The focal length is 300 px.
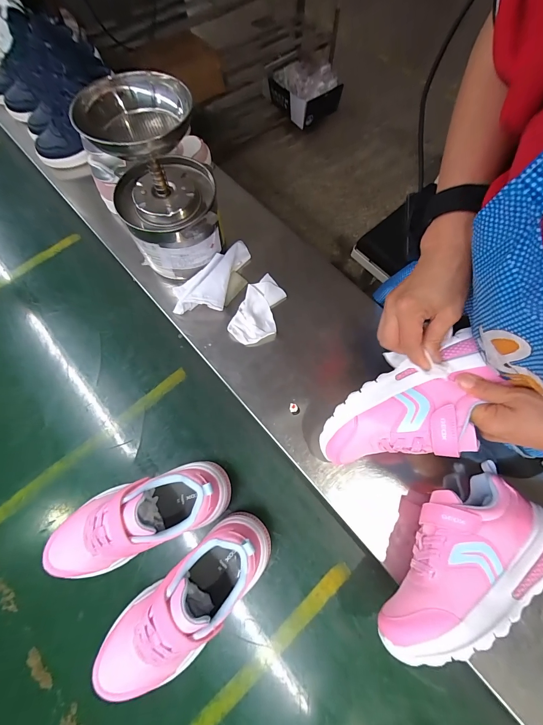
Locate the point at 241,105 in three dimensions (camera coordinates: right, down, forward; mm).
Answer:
(-149, -1285, 1507)

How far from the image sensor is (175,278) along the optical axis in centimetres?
49.5

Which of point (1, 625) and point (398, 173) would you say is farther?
point (398, 173)

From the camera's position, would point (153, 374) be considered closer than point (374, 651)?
No

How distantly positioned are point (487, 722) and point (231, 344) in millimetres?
534

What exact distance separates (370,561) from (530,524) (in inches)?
7.25

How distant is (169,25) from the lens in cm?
107.1

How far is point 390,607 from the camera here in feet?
1.03

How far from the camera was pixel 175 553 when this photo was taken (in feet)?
1.30

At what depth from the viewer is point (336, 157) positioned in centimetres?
157.5

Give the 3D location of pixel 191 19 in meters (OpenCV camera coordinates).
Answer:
(-0.282, -1.212, 1.065)

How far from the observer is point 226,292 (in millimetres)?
482

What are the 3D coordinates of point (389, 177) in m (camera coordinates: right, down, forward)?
(0.599, -0.937, 1.526)

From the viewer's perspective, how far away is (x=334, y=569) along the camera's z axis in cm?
38.6

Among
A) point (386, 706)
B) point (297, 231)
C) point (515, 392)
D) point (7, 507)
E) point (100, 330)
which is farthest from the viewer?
point (297, 231)

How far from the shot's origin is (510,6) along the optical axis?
0.22m

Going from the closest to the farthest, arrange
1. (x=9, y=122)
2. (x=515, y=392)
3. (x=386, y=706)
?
(x=515, y=392), (x=386, y=706), (x=9, y=122)

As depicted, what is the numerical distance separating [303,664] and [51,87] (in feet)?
3.33

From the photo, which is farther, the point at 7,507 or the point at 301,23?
the point at 301,23

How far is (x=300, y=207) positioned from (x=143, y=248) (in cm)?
124.1

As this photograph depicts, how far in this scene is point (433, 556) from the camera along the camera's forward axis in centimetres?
31.2

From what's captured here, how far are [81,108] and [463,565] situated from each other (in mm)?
597

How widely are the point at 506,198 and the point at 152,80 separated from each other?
1.311ft
